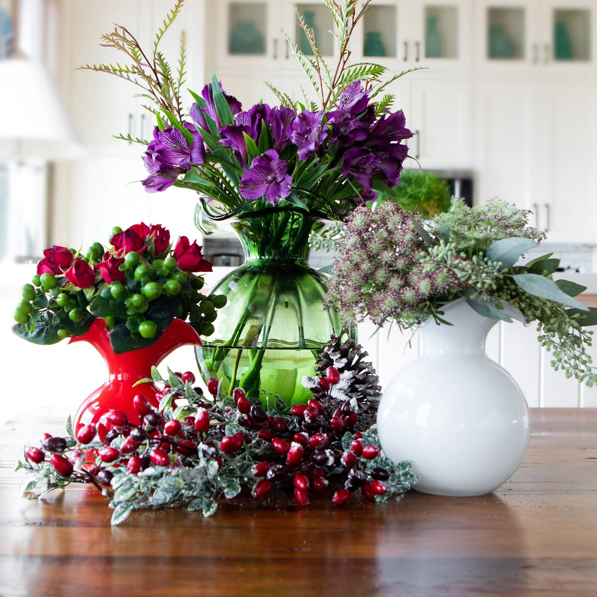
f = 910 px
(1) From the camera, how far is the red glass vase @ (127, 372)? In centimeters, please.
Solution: 91.4 cm
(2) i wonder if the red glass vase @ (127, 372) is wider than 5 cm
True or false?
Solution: True
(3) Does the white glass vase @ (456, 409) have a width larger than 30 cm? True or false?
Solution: False
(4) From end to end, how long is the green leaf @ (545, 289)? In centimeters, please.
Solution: 6.8 cm
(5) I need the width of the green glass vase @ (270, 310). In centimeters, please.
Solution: 15.6 cm
